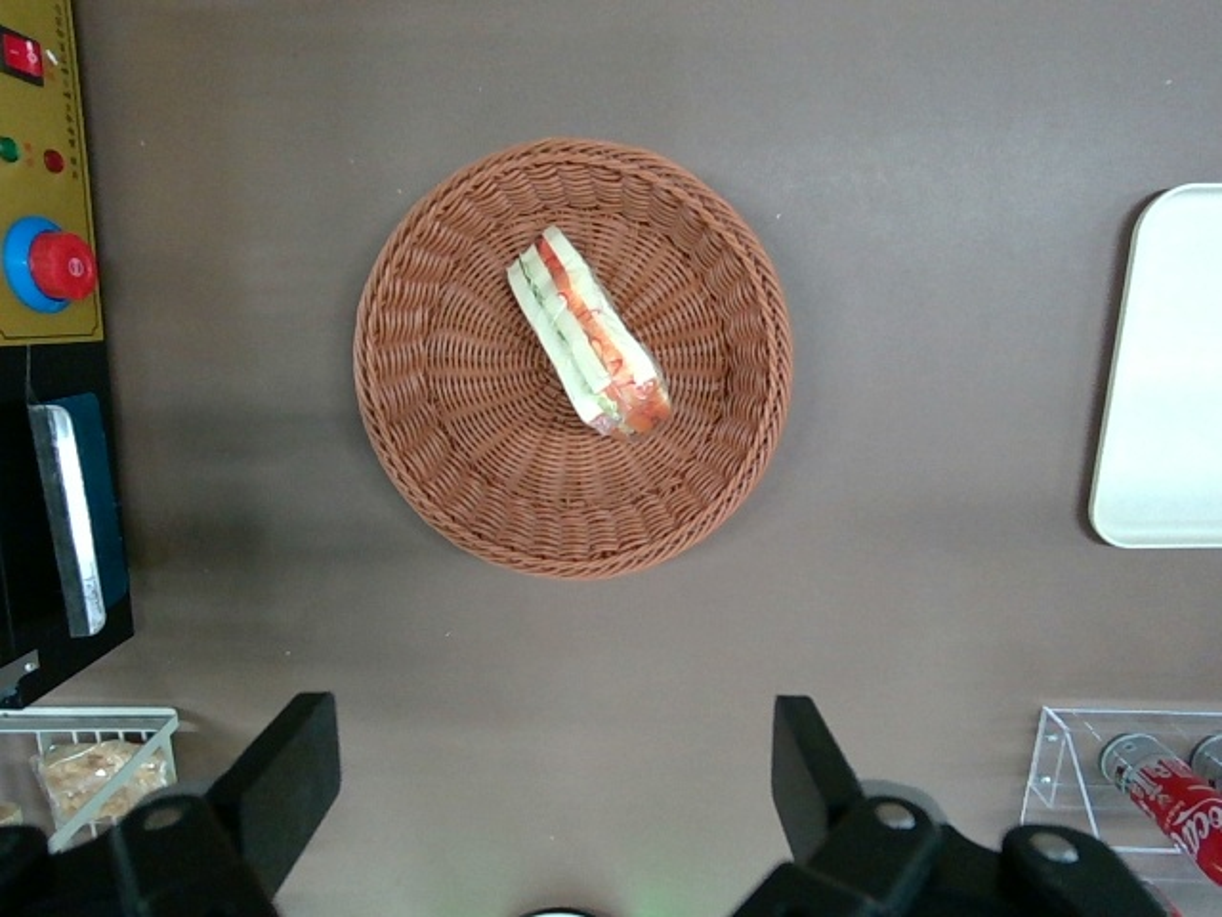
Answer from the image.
What is the camera-relative position of the plastic-wrapped triangular white-bread sandwich, in centimetres, with the axes x right, y down, z forward? -> (-0.5, -5.4, 42.5)
